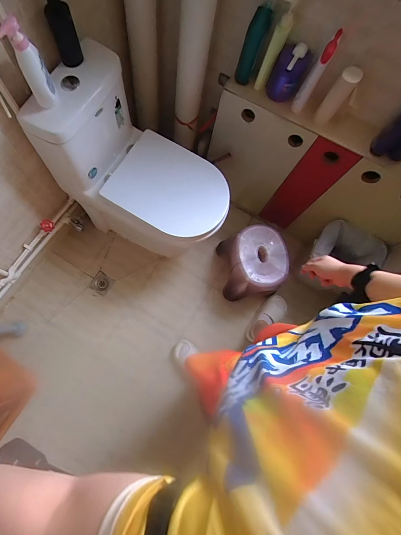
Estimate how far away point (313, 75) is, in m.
0.755
